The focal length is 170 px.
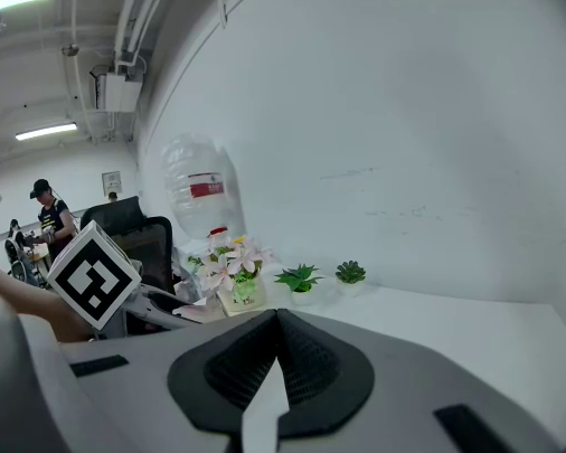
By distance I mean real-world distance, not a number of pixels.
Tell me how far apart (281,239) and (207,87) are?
3.321 feet

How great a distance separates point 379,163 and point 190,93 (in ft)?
4.419

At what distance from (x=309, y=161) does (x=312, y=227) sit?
0.715 feet

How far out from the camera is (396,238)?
0.401m

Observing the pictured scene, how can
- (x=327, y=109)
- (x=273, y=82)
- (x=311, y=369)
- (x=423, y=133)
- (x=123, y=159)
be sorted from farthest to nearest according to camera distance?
(x=123, y=159), (x=273, y=82), (x=327, y=109), (x=423, y=133), (x=311, y=369)

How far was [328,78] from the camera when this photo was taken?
0.404m

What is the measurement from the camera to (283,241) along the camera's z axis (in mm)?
669

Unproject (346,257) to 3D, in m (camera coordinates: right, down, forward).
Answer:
(0.198, 0.098, 0.509)

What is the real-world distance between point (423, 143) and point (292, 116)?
0.403m

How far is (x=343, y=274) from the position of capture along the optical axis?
1.293 ft

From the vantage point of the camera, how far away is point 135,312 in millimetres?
124

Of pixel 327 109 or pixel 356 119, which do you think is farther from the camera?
pixel 327 109

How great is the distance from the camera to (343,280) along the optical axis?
1.277 ft

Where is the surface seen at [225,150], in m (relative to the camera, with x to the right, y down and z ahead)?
(-0.293, -0.391, 0.793)

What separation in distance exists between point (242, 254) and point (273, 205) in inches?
13.82

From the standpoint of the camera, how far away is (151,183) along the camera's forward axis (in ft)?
7.433

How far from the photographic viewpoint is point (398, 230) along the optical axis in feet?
1.293

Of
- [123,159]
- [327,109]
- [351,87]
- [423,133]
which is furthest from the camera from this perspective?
[123,159]

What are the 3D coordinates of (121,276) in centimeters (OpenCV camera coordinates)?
(-14.6, 4.6, 11.3)

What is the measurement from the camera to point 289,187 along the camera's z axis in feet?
1.950

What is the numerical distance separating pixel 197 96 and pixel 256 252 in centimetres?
118.3

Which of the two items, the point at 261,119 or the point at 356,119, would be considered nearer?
the point at 356,119

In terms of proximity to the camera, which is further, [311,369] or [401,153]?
[401,153]
